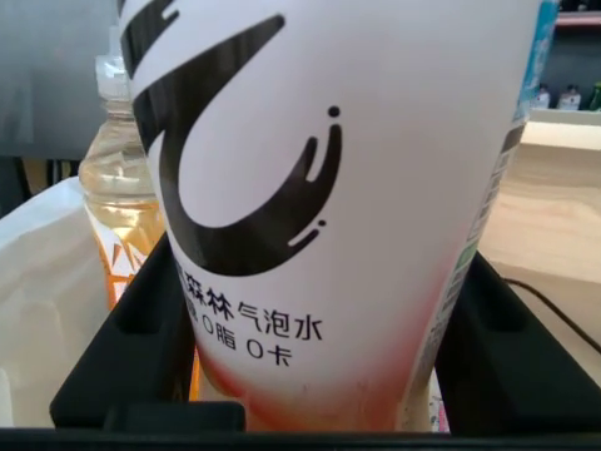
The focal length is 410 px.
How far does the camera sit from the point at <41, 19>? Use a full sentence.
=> The range from the camera to the point at <41, 19> is 45.1 centimeters.
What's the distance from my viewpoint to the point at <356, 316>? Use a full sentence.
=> The point at <356, 316> appears at a camera distance of 6.7 centimeters.
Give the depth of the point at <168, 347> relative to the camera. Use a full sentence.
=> The estimated depth of the point at <168, 347> from the camera is 7.5 centimeters.
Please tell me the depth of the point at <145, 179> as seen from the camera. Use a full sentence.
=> Looking through the camera, the point at <145, 179> is about 18.4 centimeters away.
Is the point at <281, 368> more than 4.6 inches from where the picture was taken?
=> nope
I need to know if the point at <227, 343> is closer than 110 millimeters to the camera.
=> yep
